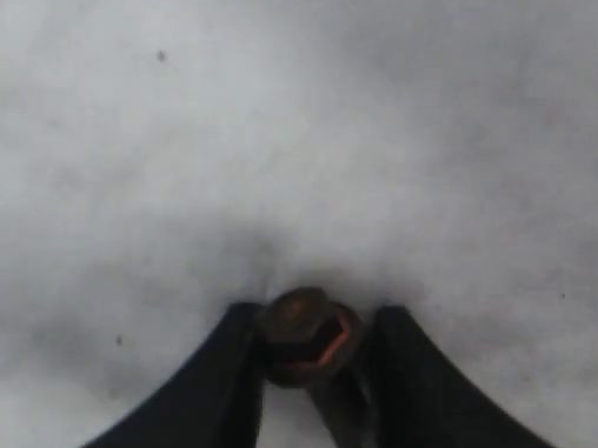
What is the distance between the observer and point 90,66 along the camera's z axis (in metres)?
0.095

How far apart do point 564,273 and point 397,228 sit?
3.3 centimetres

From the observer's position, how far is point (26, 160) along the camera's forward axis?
10.2 centimetres

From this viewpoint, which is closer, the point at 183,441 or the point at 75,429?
the point at 183,441

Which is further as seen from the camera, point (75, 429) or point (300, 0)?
point (75, 429)

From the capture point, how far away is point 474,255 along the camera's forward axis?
10.9 cm

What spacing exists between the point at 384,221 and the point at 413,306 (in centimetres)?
1.9

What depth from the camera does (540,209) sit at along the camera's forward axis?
105mm

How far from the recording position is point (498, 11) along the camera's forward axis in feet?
0.297

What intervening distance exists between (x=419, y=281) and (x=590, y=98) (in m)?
0.044

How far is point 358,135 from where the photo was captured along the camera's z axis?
99 millimetres

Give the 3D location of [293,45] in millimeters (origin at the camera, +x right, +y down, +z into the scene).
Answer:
(-1, -29, 93)

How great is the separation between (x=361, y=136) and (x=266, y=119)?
17 mm

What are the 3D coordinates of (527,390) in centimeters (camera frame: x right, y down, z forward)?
(4.7, 3.5, 12.2)

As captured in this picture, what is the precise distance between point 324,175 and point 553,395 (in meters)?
0.069

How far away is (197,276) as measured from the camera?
0.366 feet

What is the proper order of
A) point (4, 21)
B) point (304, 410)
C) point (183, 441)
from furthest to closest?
point (304, 410)
point (4, 21)
point (183, 441)

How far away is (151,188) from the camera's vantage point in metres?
0.104

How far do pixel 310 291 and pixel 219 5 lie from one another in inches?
2.07

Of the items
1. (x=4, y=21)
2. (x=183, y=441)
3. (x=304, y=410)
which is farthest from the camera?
(x=304, y=410)

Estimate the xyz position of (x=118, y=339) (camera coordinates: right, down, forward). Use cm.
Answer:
(-3.6, 2.3, 11.8)

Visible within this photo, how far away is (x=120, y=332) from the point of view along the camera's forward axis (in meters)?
0.117

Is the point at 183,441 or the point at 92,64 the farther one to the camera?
the point at 92,64
